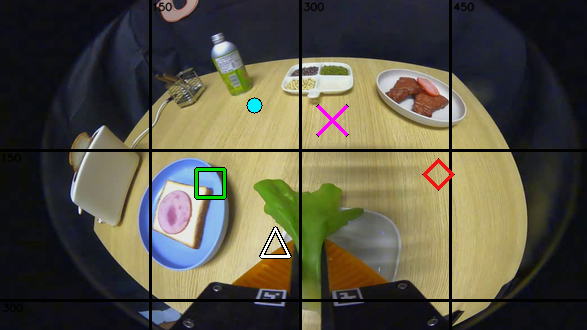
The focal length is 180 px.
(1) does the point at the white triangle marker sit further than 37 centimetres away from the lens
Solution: No.
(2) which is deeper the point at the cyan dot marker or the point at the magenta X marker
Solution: The point at the cyan dot marker.
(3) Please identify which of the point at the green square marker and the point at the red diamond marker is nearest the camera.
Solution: The point at the red diamond marker.
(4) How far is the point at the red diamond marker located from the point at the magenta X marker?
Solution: Approximately 19.9 centimetres.
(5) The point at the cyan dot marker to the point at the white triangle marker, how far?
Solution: Approximately 31.8 centimetres.
